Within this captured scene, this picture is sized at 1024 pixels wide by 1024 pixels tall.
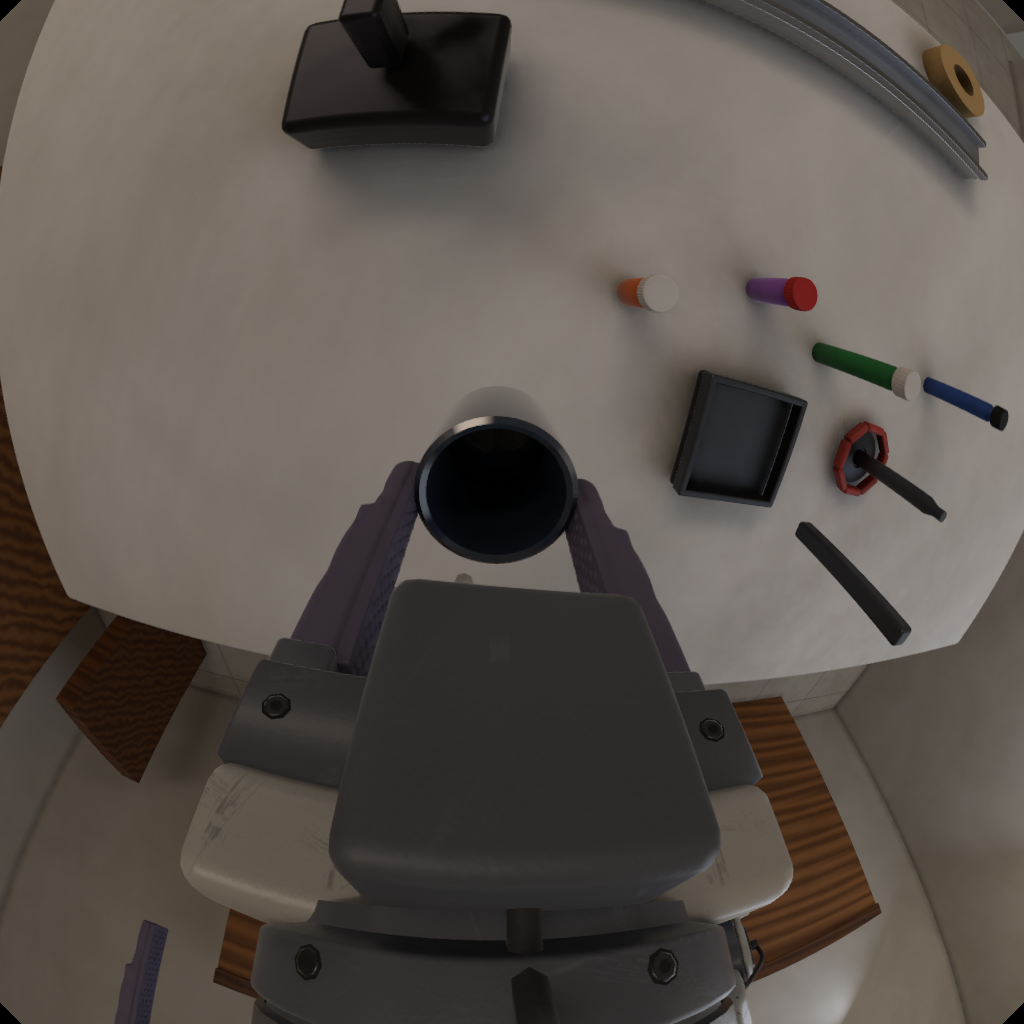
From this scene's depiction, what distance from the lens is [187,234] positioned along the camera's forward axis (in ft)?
0.70

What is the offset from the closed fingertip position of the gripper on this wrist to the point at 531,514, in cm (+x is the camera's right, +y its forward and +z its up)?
(1.5, 0.3, -1.0)

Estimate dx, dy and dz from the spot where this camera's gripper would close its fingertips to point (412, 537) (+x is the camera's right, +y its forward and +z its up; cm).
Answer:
(-7.6, 18.4, -3.0)

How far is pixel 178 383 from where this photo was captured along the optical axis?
0.27 meters

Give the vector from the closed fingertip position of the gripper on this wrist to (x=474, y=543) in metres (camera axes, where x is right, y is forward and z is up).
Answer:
(-0.007, -0.009, -0.021)

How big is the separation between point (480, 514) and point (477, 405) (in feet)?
0.16

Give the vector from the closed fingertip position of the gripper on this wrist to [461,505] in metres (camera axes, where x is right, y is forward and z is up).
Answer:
(-0.014, 0.008, -0.006)

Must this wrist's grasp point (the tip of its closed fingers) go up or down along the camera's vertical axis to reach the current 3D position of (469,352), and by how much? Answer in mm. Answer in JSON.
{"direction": "up", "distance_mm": 101}

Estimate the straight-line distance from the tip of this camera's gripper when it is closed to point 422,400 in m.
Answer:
0.16

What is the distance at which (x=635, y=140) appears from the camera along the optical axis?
0.21m

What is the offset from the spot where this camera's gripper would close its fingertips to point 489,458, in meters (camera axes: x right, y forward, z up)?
(-0.003, 0.027, 0.015)

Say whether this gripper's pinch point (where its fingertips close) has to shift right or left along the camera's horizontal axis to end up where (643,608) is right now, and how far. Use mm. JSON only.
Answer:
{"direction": "right", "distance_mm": 39}

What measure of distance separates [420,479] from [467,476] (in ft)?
0.20

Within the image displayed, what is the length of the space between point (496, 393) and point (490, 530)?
0.05 m

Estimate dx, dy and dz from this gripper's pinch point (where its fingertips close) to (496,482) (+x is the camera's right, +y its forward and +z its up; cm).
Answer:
(0.0, 3.3, 0.5)

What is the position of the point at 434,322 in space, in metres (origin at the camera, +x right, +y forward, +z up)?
(-0.053, 0.269, 0.129)

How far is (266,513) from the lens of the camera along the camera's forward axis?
336 mm

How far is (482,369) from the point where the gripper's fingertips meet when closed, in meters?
0.15

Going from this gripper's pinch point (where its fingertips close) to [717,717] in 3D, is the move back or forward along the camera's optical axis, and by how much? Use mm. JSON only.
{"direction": "back", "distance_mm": 109}

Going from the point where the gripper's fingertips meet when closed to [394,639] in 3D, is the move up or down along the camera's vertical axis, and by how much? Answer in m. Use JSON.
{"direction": "down", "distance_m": 0.022}
